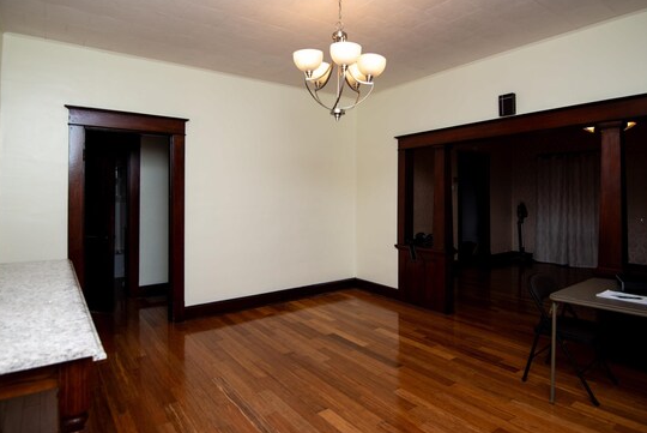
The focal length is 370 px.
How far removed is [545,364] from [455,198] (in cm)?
498

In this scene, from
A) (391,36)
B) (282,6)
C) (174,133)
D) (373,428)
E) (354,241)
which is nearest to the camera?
(373,428)

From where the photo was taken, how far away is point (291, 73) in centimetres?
469

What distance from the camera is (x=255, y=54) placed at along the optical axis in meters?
4.04

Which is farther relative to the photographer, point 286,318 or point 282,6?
point 286,318

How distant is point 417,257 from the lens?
5.06 metres

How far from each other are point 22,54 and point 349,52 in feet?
10.7

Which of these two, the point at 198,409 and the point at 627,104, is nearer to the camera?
the point at 198,409

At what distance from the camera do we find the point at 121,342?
3770mm

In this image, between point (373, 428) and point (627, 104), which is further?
point (627, 104)

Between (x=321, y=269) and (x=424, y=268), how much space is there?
1.56 meters

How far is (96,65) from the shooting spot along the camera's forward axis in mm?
3847

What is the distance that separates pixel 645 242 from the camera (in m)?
6.89

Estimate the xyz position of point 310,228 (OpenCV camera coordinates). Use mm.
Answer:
(-190, 176, 5579)

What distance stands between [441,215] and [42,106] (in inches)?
178

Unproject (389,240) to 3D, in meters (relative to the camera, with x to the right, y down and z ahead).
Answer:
(0.97, 0.35, 5.50)

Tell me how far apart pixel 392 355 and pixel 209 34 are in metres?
3.48

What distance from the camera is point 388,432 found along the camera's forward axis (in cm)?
236

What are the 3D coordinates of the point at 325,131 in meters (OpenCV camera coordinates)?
(0.02, -1.30, 5.69)

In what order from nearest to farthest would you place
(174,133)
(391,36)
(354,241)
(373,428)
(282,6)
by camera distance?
(373,428), (282,6), (391,36), (174,133), (354,241)

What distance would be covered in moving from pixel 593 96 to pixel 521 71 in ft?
2.48

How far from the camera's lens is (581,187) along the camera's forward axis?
7.59 m

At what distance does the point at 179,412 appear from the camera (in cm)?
256
